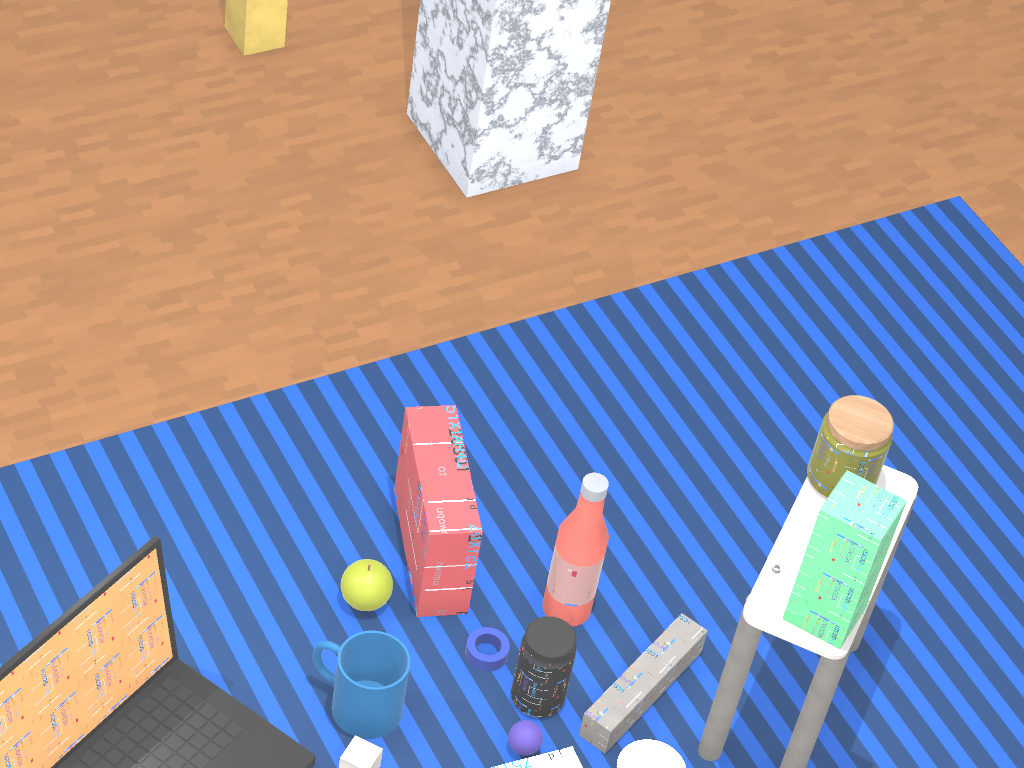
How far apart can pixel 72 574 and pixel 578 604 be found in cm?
60.4

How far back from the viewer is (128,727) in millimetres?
2586

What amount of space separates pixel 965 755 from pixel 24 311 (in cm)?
195.8

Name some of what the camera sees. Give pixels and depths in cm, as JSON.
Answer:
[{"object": "jar", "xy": [544, 666], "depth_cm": 260.8}]

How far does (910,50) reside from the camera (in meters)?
4.839

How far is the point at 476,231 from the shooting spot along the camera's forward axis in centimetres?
428.0

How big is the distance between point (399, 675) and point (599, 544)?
277mm

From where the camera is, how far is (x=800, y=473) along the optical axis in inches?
118.28

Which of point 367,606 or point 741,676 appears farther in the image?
point 367,606

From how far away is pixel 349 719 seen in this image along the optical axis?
102.92 inches

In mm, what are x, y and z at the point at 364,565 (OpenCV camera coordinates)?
(-175, 215, 2733)

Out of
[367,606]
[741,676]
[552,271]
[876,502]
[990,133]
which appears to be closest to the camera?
[876,502]

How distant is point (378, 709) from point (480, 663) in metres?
0.167

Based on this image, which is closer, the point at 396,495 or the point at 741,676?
the point at 741,676

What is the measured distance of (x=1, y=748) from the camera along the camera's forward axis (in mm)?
2437

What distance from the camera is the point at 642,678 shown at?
268.5 cm

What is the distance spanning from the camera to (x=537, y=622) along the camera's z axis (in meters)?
2.627

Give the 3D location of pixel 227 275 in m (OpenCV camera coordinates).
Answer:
(-0.508, -0.194, 4.116)
